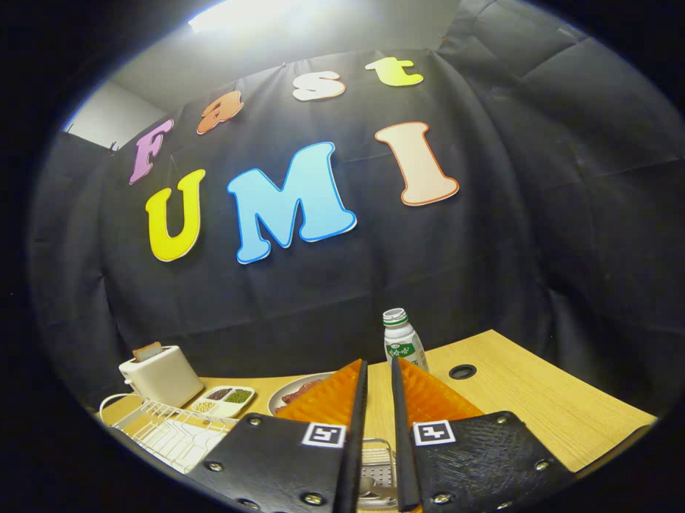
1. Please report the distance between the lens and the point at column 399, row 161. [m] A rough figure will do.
0.60
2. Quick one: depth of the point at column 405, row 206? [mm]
590
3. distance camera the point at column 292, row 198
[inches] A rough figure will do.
25
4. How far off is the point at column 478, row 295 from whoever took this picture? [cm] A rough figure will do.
56
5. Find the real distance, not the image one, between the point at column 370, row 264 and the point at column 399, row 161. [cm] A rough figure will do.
33
